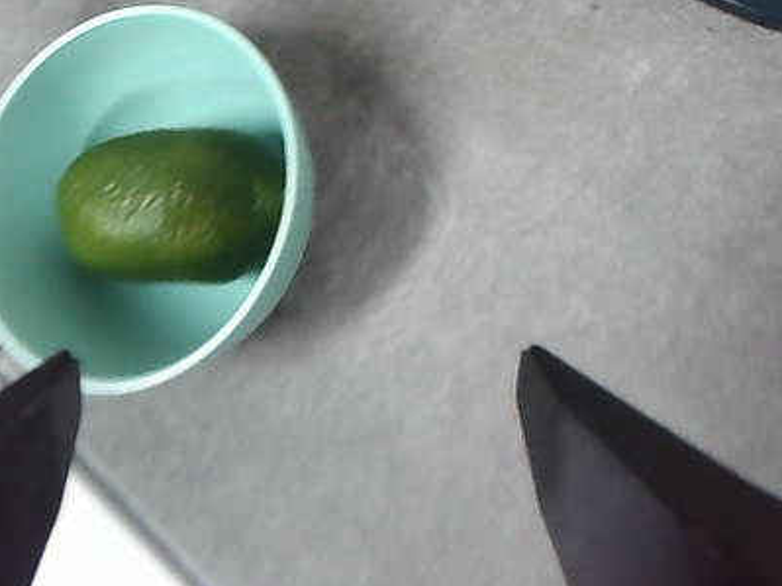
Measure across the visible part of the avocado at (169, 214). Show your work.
Actual size ≈ 4.7 cm
Endpoints: (168, 282), (171, 131)
Size in the image = sqrt((171 - 168)^2 + (282 - 131)^2) = 151 px
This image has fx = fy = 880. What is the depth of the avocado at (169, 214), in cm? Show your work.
Depth = focal length * actual size / size in the image = 880 * 4.7 / 151 = 27.4 cm
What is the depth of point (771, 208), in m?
0.249
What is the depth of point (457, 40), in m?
0.298
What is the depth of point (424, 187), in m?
0.291
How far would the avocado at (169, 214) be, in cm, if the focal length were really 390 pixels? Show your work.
Depth = focal length * actual size / size in the image = 390 * 4.7 / 151 = 12.1 cm
